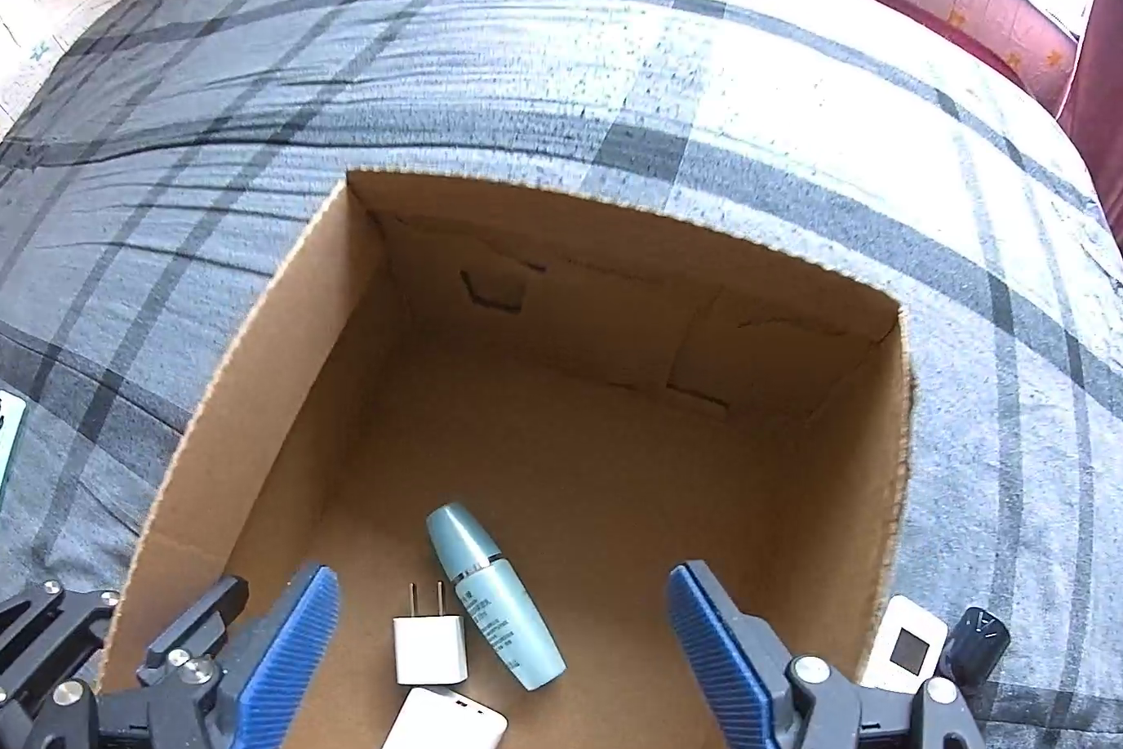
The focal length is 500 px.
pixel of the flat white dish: no flat white dish in this image
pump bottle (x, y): not in frame
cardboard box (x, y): (802,519)
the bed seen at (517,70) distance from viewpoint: 0.347 metres
